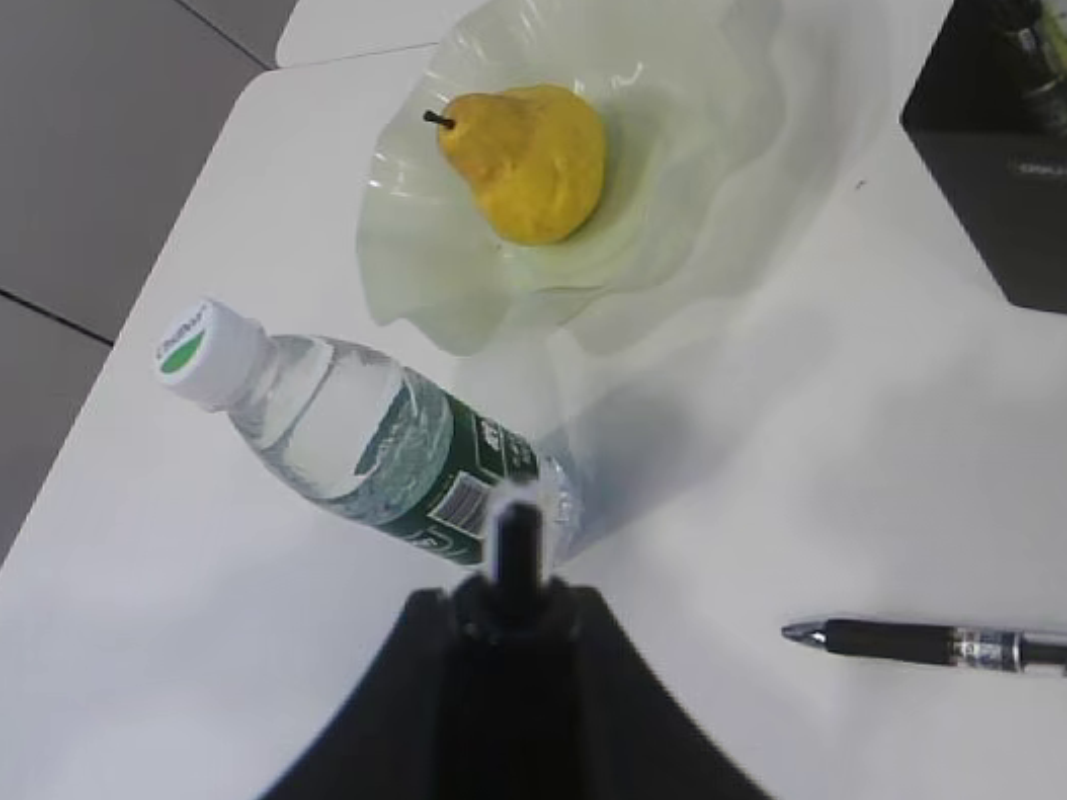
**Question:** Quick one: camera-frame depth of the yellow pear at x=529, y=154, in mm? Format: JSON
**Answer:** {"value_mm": 443}

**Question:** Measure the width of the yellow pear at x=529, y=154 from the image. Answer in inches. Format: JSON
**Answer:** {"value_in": 2.7}

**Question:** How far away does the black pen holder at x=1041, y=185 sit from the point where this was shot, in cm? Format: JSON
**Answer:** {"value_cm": 25.4}

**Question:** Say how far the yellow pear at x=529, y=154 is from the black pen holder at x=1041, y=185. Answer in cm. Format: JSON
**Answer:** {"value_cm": 23.4}

